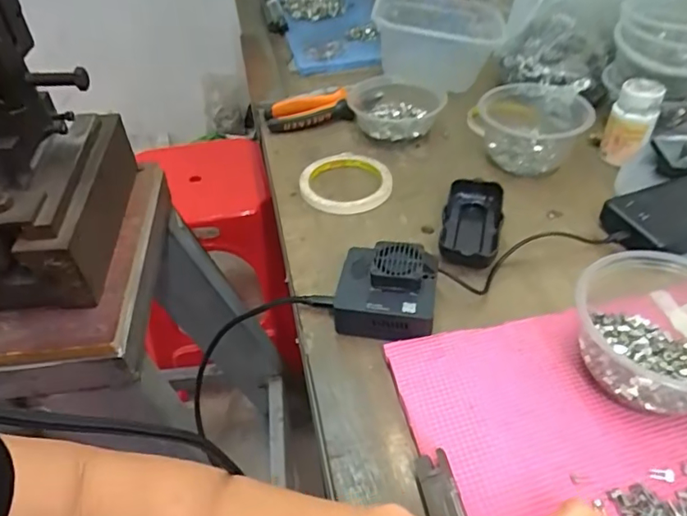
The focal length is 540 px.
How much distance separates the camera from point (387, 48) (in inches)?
26.97

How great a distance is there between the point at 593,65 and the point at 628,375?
44.7cm

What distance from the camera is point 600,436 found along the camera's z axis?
1.145 feet

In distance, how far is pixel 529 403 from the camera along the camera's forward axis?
0.367m

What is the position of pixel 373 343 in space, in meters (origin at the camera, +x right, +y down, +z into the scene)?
(0.024, 0.066, 0.418)

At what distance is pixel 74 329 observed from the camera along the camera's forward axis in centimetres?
49.6

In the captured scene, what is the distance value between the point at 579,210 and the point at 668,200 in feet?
0.253

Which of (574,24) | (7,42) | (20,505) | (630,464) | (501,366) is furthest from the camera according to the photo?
(574,24)

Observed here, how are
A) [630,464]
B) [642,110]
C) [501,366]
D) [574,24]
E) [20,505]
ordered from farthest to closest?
1. [574,24]
2. [642,110]
3. [501,366]
4. [630,464]
5. [20,505]

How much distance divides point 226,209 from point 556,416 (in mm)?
844

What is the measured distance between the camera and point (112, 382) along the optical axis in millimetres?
520

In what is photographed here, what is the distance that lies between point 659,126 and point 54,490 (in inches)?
25.20

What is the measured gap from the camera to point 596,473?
12.99 inches

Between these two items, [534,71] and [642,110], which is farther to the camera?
[534,71]

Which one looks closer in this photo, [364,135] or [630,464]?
[630,464]

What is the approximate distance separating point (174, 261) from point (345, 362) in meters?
0.417

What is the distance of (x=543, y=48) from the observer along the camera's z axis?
66.6 centimetres

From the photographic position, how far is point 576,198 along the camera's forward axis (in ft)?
1.796

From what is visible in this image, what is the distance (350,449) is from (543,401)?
0.448 feet

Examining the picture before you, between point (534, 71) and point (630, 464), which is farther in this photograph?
point (534, 71)

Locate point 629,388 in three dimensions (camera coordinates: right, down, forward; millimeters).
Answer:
(184, 84, 345)

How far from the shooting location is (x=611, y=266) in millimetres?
378

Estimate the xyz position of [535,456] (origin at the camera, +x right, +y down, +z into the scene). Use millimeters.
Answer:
(122, 126, 340)
